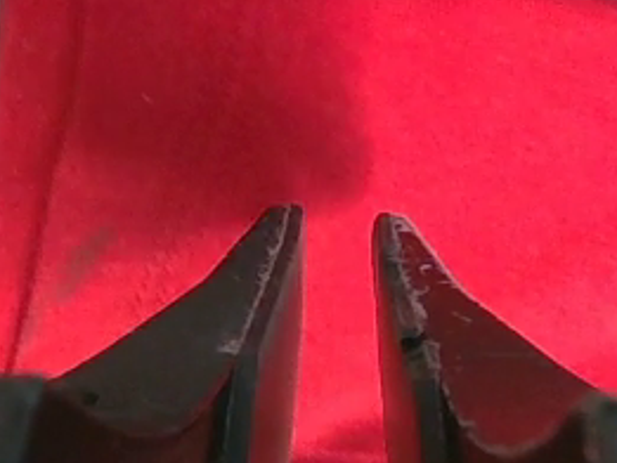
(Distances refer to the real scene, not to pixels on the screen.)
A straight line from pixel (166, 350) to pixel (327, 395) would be 10.0 centimeters long.
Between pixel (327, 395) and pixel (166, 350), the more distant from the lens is pixel (327, 395).
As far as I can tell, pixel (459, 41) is 14.8 centimeters from the camera.
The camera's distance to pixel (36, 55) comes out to 13.4 centimeters.
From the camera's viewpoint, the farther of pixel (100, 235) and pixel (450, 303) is pixel (100, 235).
